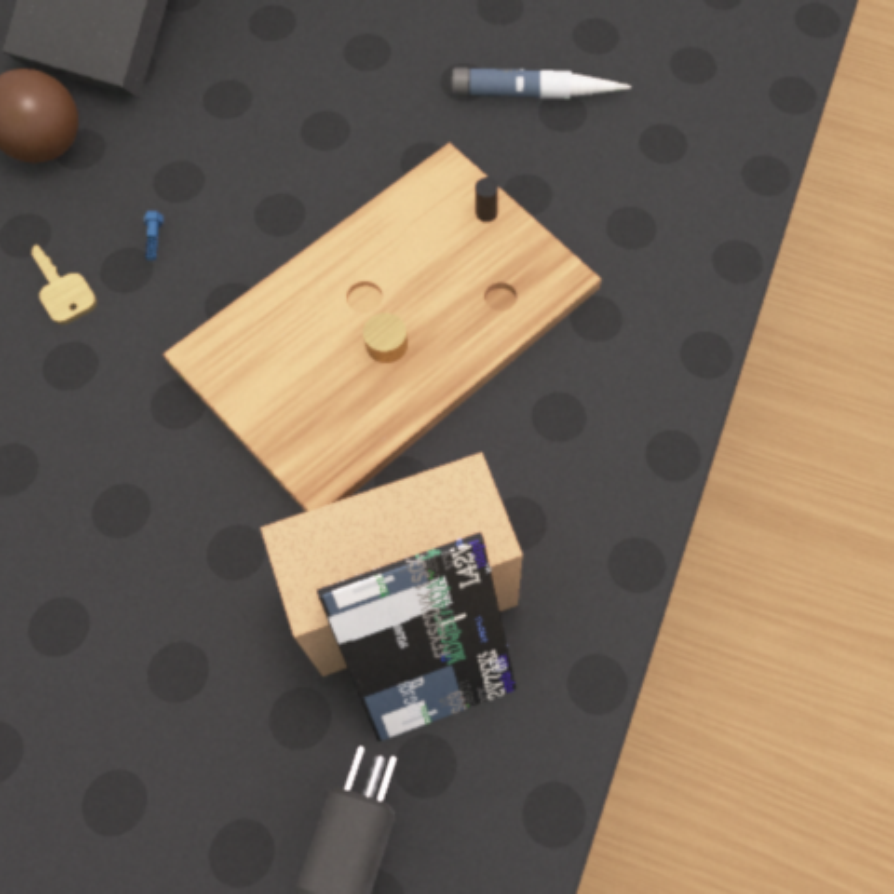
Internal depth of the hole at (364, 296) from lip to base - 4 mm
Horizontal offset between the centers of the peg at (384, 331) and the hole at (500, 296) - 58 mm
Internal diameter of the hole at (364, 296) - 17 mm
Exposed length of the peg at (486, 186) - 21 mm
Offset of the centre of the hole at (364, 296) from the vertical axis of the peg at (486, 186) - 73 mm
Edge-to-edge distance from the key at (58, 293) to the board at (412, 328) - 46 mm
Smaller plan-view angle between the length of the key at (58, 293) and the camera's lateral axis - 57 deg
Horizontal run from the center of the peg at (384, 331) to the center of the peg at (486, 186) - 84 mm
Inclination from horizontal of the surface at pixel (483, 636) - 67 deg
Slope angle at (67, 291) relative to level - 0 deg
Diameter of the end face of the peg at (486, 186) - 11 mm
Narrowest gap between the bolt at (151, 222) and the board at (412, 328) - 46 mm
